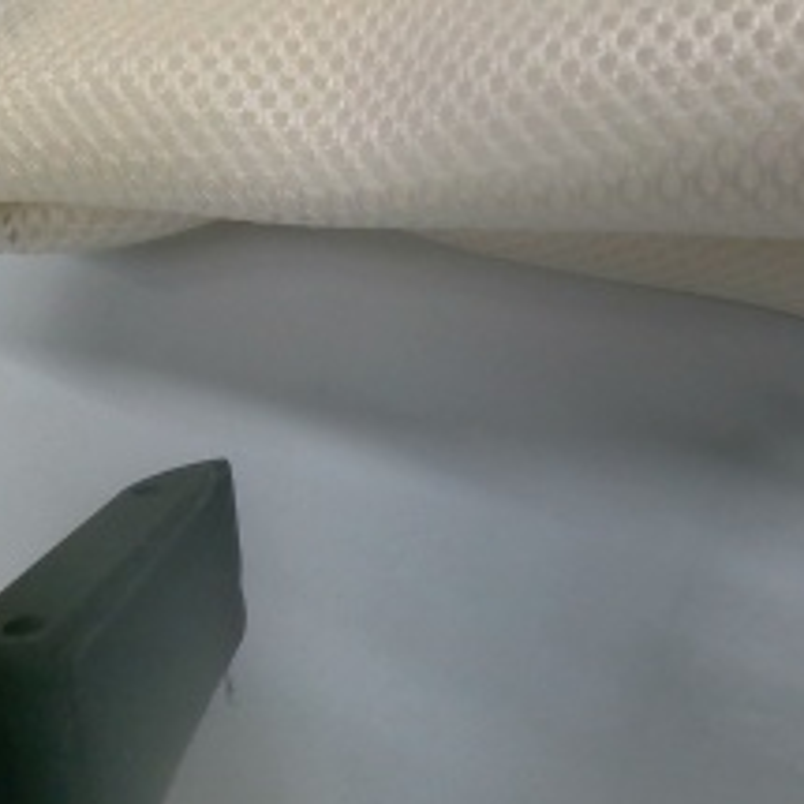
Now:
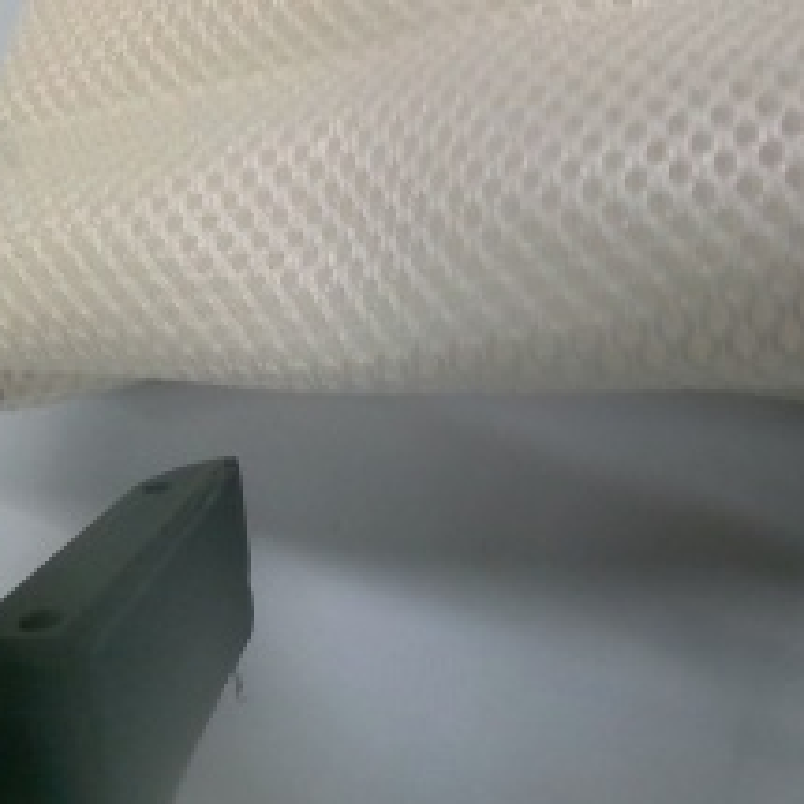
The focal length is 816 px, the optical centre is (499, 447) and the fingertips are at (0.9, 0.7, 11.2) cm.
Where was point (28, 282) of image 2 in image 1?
[68, 103]
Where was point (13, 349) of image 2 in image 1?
[42, 171]
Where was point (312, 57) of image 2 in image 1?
out of view
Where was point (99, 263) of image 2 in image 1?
[135, 93]
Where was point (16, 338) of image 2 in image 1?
[47, 160]
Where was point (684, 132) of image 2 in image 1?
out of view
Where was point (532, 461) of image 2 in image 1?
[507, 344]
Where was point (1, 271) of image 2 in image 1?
[40, 96]
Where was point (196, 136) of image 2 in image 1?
out of view
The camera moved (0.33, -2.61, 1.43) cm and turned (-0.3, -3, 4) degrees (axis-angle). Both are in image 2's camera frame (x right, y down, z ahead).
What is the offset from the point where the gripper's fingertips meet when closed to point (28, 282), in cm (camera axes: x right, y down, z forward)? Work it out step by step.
Same point in image 1: (68, 103)
Lens distortion: small
With the camera's turn undone = (68, 103) rotated by (0.3, 3, -4) degrees = (98, 136)
Disparity in y = 136 - 282 = -146 px
Pixels from centre = 136 - 447 = -311 px
Depth = (focal length · move down - pixels from centre · move ahead) / disparity = (816 · (-2.61) - (-311) · 1.43) / (-146) = (-2129.76 - (-444.73)) / (-146) = -1685.03 / (-146) = 11.5 cm
Right of the camera = (x - centre x) · depth / focal length = (28 - 499) · 11.5 / 816 = -6.6 cm
Down from the camera = (y - centre y) · depth / focal length = (282 - 447) · 11.5 / 816 = -2.3 cm
Offset = (right, down, depth) - fingertips = (-6.6, -2.3, 11.5) - (0.9, 0.7, 11.2) = (-7.5, -3.0, 0.3) cm
If I closed now, would that point be between the fingertips? no
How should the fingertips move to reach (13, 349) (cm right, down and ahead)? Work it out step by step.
Same point in image 1: (42, 171)
Lens distortion: small
With the camera's turn undone = (42, 171) rotated by (0.3, 3, -4) degrees = (78, 204)
Disparity in y = 204 - 349 = -145 px
Pixels from centre = 204 - 447 = -243 px
Depth = (focal length · move down - pixels from centre · move ahead) / disparity = (816 · (-2.61) - (-243) · 1.43) / (-145) = (-2129.76 - (-347.49)) / (-145) = -1782.27 / (-145) = 12.3 cm
Right of the camera = (x - centre x) · depth / focal length = (13 - 499) · 12.3 / 816 = -7.3 cm
Down from the camera = (y - centre y) · depth / focal length = (349 - 447) · 12.3 / 816 = -1.5 cm
Offset = (right, down, depth) - fingertips = (-7.3, -1.5, 12.3) - (0.9, 0.7, 11.2) = (-8.2, -2.2, 1.1) cm
If I closed now, would that point be between the fingertips? no
